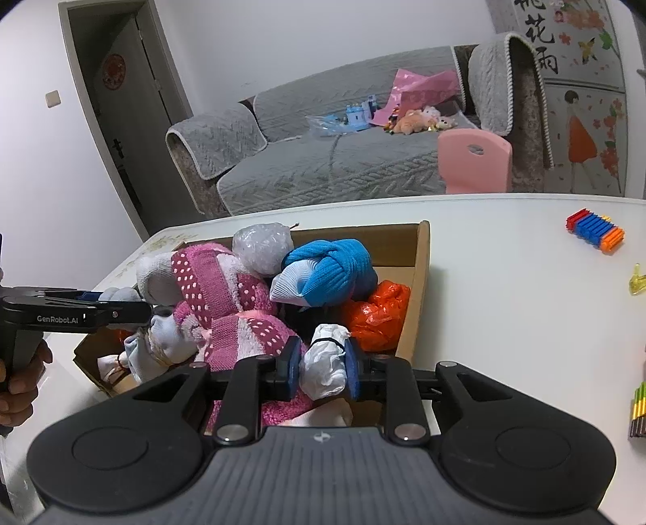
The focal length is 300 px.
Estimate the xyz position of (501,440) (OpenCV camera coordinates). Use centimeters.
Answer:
(3.7, 3.4, 4.7)

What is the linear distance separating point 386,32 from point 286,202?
1045 mm

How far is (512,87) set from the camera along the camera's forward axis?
0.60m

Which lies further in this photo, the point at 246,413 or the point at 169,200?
the point at 169,200

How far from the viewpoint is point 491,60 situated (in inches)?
24.08

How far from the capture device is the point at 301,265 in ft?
0.63

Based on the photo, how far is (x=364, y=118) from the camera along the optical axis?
122.9 cm

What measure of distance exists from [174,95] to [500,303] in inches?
84.66

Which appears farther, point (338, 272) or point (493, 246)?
point (493, 246)

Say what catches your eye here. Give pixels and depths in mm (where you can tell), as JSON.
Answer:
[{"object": "yellow clip", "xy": [638, 279]}, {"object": "pink dotted sock", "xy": [226, 295], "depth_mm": 183}, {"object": "box", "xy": [422, 275], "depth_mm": 185}, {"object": "blue sock roll", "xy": [335, 267], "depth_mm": 187}]

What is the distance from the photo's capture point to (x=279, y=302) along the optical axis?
19.7 centimetres

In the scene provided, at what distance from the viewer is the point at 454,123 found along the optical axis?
93.1cm

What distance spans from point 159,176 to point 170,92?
66.3cm

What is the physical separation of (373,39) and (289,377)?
65.20 inches

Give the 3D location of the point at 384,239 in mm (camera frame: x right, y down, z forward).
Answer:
(56, -33, 264)

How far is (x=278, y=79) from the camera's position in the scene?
1.45 metres

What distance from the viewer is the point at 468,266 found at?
9.91 inches

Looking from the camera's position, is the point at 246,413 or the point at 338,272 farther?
the point at 338,272
